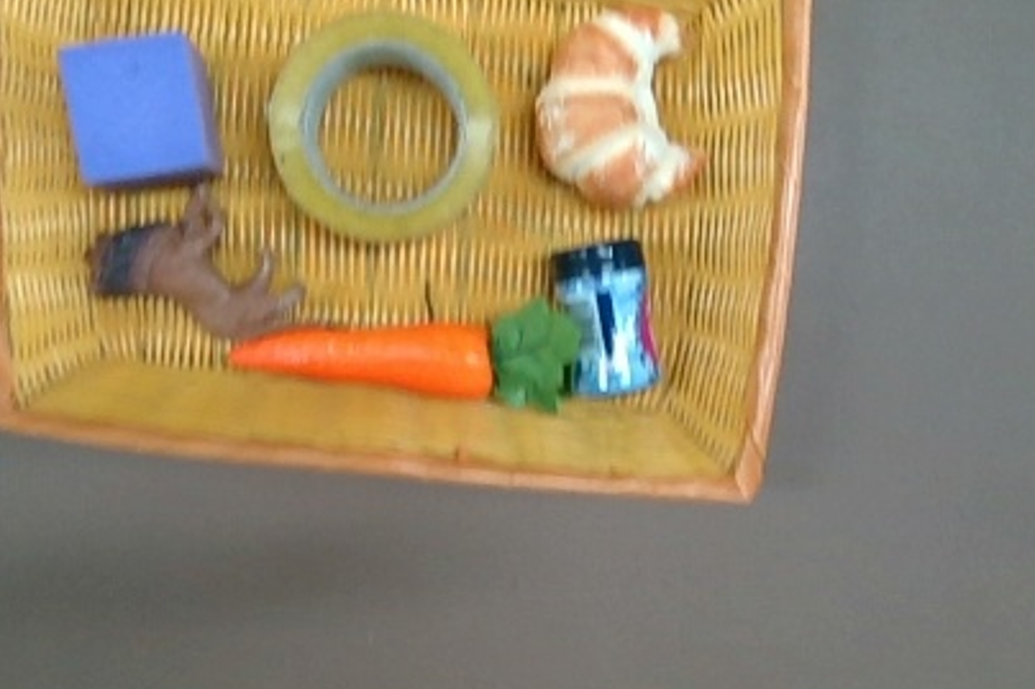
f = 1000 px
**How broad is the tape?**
~110 mm.

